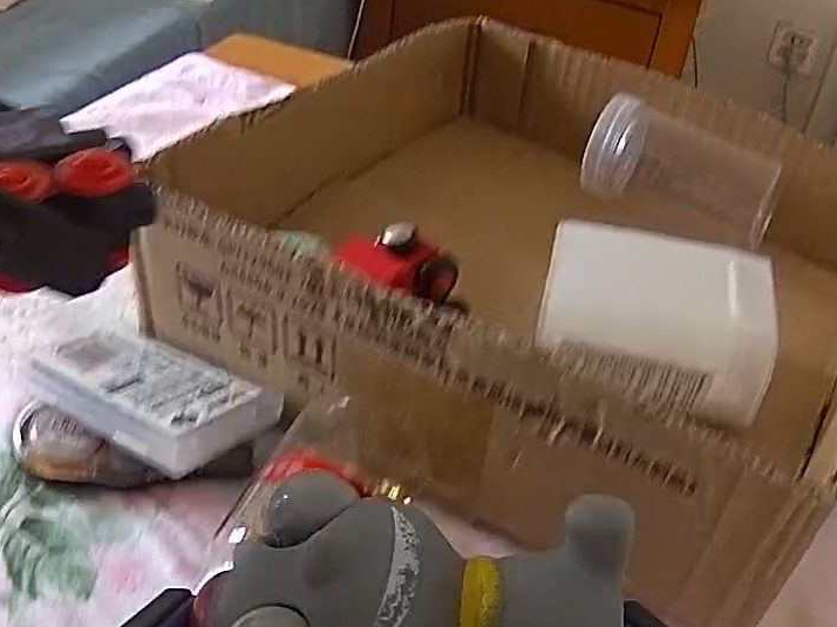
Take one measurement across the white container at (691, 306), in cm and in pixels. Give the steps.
Actual span: about 8.2 cm
Edge pixels: (544, 299), (777, 346)
Span in the image = sqrt((777 - 544)^2 + (346 - 299)^2) = 238 px
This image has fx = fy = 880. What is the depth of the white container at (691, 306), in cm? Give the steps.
Distance from the camera = focal length * actual span / span in the image = 880 * 8.2 / 238 = 30.3 cm
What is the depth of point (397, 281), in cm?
28.2
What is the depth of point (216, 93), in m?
0.494
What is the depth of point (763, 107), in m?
1.444
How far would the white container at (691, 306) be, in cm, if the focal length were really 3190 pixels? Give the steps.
Distance from the camera = focal length * actual span / span in the image = 3190 * 8.2 / 238 = 109.9 cm
